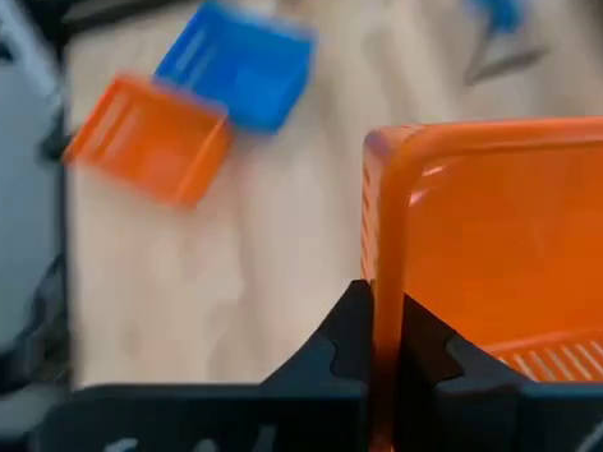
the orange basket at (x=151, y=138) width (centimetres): 15.7
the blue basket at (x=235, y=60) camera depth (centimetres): 52.1
